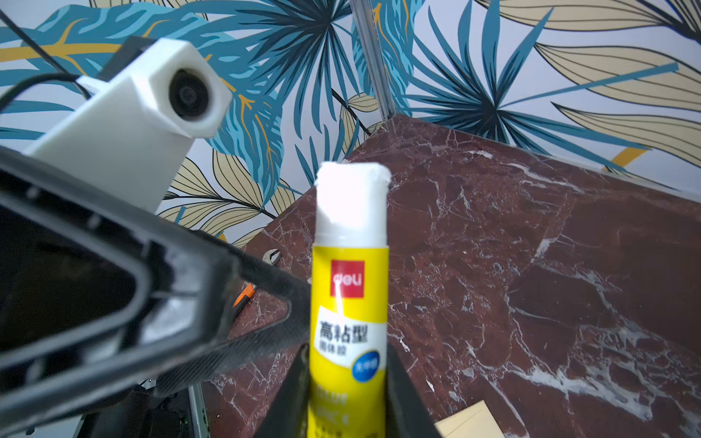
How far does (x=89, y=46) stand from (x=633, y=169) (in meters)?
0.854

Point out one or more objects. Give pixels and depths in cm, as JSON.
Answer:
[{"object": "glue stick", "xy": [349, 322], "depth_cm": 7.0}]

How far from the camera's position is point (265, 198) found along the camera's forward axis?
65.4cm

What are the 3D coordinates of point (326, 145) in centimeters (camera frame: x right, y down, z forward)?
(-5.2, -18.4, 69.3)

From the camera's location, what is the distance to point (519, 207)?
40.9cm

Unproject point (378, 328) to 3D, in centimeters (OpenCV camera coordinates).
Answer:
(1.0, 3.1, 7.3)

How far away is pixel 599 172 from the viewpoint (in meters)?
0.395

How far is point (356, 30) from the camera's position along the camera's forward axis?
603 millimetres

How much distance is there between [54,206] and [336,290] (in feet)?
0.220

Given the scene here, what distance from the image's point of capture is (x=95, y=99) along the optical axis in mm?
94

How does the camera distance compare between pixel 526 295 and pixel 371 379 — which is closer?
pixel 371 379

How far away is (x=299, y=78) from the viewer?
57.5 centimetres

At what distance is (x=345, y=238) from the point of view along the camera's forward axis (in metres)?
0.072

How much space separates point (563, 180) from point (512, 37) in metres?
0.233

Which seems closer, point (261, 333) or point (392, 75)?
point (261, 333)

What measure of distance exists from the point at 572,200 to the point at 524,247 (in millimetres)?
109

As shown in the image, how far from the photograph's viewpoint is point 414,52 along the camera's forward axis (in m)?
0.555

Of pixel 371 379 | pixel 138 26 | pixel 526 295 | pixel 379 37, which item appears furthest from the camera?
pixel 379 37
